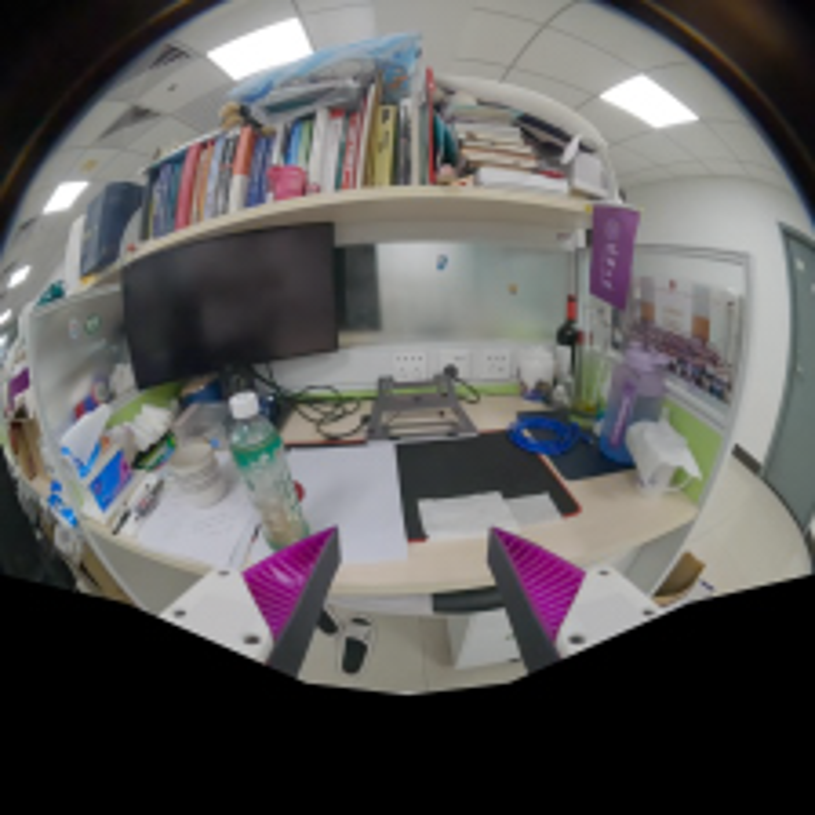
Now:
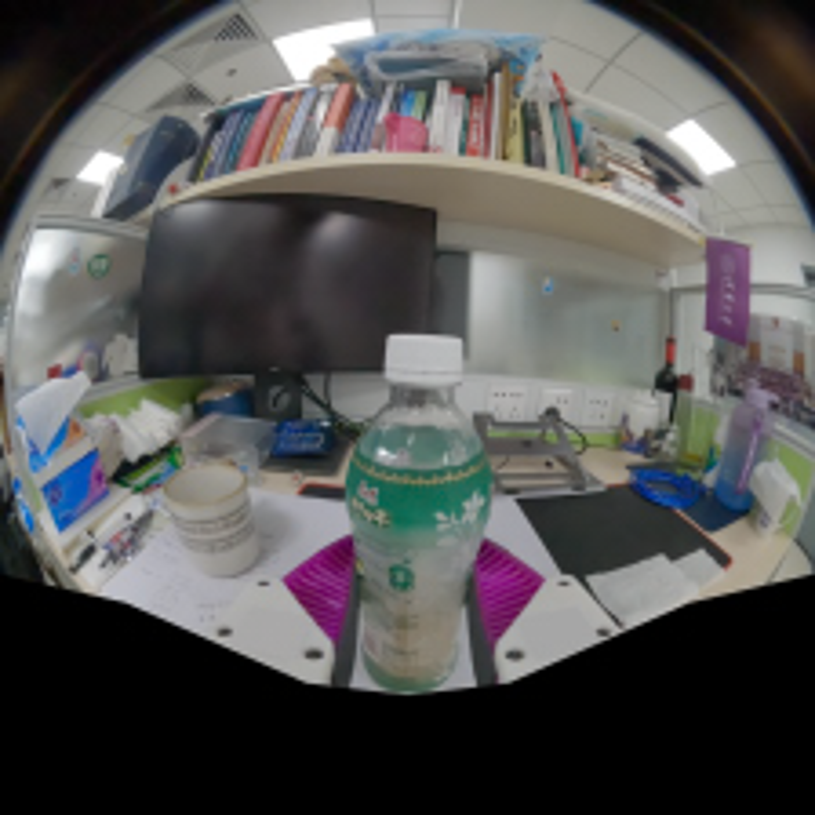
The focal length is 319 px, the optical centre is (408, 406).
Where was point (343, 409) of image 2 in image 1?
[286, 383]
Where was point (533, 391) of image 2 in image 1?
[431, 354]
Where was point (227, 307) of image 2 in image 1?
[189, 329]
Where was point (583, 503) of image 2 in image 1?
[449, 447]
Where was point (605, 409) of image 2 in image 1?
[504, 363]
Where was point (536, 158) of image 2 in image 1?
[403, 168]
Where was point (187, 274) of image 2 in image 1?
[157, 310]
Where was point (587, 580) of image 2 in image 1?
[419, 503]
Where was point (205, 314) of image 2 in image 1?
[175, 336]
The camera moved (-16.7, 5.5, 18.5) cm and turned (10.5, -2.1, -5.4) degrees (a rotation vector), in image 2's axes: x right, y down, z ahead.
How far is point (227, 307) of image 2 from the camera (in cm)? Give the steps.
Match in image 1: (189, 329)
Lens distortion: too large to triangulate
Depth by eye ≈ 45.9 cm
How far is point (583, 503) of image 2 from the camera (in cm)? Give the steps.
Match in image 1: (449, 447)
Lens distortion: too large to triangulate
Depth by eye ≈ 40.7 cm
